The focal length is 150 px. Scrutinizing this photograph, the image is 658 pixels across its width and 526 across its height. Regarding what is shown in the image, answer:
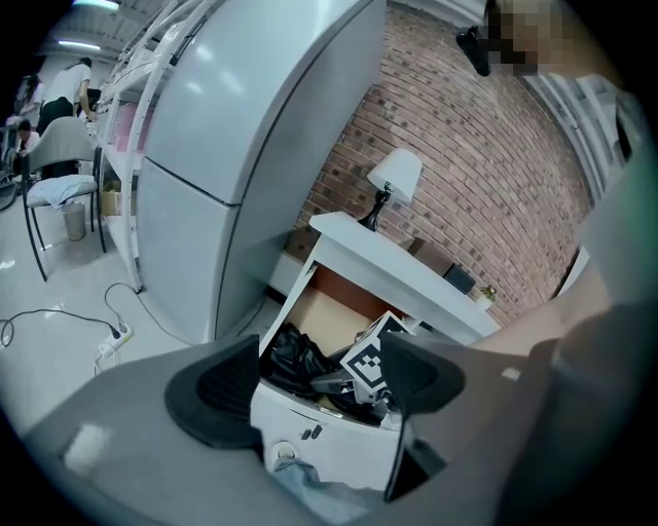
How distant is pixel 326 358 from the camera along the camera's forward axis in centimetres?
30.3

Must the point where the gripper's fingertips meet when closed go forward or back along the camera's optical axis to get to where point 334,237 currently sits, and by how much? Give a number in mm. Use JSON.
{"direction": "forward", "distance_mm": 159}

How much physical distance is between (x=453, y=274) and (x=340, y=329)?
68.2cm

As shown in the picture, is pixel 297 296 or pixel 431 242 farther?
pixel 431 242

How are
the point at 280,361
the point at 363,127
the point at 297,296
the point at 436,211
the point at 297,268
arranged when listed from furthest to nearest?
the point at 297,268, the point at 436,211, the point at 363,127, the point at 297,296, the point at 280,361

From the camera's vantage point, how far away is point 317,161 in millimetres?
605

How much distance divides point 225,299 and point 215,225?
0.310 m

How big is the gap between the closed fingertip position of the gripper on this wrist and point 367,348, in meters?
0.096

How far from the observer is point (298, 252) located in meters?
0.957

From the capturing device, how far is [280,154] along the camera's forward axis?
13.49 inches

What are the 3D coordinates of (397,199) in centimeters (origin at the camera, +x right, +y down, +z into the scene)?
(37.8, -31.8, 74.7)

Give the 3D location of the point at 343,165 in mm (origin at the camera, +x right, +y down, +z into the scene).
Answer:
(96, -496, 743)

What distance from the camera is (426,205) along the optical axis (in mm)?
723

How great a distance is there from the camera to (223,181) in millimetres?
264

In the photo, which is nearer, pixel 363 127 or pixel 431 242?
pixel 363 127

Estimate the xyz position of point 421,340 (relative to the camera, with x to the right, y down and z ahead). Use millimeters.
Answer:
(45, 38, 62)

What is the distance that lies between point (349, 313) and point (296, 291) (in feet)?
0.686

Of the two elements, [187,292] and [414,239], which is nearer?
[187,292]

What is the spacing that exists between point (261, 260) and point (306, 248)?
1.066ft

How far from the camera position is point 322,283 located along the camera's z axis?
1.523 ft

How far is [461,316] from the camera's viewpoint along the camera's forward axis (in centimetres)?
27.7

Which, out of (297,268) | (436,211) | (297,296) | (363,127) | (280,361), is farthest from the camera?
(297,268)

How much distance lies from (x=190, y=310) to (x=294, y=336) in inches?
17.62

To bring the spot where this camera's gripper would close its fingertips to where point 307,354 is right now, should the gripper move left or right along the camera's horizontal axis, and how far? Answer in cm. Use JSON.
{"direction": "left", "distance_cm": 4.2}

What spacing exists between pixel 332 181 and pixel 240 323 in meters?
0.959

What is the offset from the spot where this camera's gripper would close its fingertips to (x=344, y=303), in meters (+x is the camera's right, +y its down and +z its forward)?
(0.053, 0.085, 0.366)

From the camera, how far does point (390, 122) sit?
2.024ft
